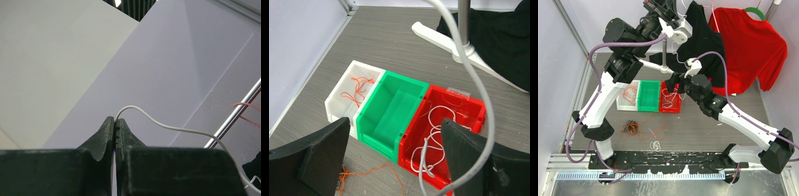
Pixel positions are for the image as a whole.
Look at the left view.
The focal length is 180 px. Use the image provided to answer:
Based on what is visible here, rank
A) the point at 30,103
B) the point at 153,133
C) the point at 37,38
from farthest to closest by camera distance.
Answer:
the point at 37,38 → the point at 30,103 → the point at 153,133

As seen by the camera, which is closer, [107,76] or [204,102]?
[204,102]

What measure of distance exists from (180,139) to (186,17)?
1.459 ft

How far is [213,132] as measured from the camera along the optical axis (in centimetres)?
59.0

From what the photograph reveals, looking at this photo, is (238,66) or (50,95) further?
(50,95)

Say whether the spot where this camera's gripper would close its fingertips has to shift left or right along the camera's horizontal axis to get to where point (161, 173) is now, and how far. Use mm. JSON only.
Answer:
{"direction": "right", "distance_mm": 19}

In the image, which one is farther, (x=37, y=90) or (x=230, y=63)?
(x=37, y=90)

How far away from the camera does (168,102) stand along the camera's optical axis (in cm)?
62.0

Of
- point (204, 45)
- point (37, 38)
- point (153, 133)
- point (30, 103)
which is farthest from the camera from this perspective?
point (37, 38)

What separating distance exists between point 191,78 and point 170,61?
97 millimetres

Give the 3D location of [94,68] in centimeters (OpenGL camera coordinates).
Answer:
(-15.6, 12.6, -75.6)

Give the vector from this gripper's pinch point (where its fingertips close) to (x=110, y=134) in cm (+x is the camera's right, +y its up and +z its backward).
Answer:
(0.2, -0.2, 4.7)

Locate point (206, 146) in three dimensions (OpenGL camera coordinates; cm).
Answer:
(17.4, -11.2, -41.5)

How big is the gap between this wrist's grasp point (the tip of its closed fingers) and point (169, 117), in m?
0.486

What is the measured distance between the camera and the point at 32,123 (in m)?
0.710

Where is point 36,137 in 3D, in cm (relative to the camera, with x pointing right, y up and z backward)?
(-38.6, -16.4, -69.5)

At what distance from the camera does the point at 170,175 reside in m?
0.032

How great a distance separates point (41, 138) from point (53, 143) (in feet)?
0.381

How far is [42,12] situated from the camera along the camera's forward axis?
33.28 inches

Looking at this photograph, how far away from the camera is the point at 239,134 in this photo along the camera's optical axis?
1.919 ft

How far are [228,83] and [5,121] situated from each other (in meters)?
0.890

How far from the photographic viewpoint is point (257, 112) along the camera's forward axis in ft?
1.949

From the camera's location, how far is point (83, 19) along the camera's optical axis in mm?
819

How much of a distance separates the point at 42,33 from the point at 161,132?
710 millimetres

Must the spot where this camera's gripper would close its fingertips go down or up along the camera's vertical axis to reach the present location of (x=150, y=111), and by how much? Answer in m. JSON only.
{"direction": "down", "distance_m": 0.029}

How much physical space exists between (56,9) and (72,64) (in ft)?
1.039

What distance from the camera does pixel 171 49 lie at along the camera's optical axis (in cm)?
65.5
